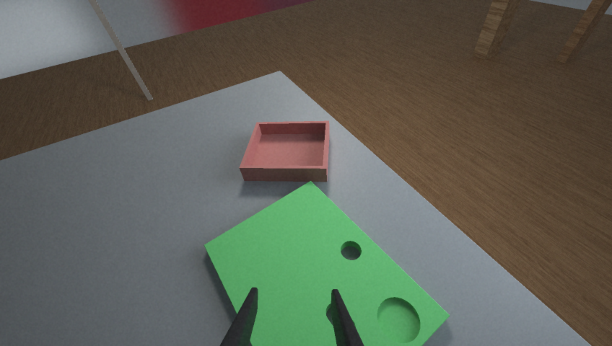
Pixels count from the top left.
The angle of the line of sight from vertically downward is 44 deg.
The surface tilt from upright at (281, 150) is 90 deg.
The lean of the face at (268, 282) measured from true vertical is 90 deg.
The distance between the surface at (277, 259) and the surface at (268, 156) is 6.6 inches.
